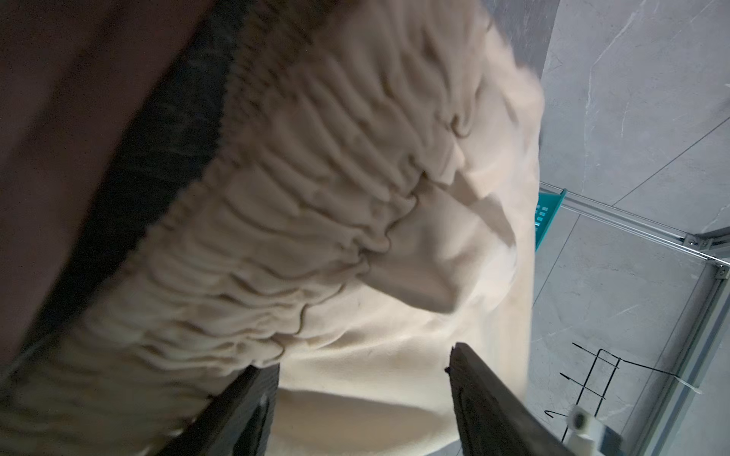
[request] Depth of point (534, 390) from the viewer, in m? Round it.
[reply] ~0.67 meters.
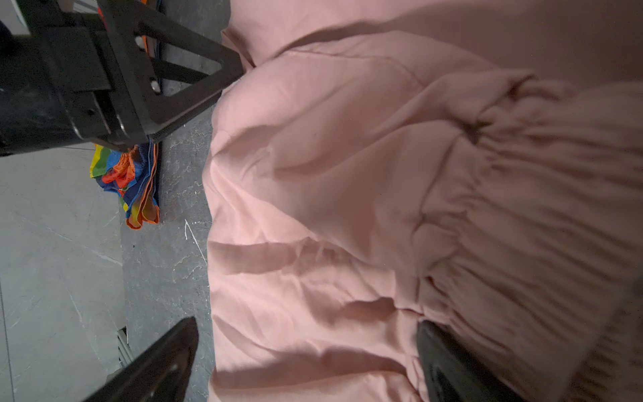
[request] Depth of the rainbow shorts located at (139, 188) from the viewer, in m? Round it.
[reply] ~0.32 meters.
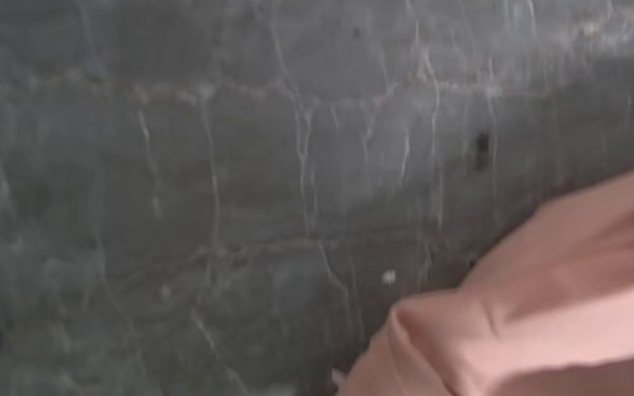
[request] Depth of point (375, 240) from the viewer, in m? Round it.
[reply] ~0.10 meters.
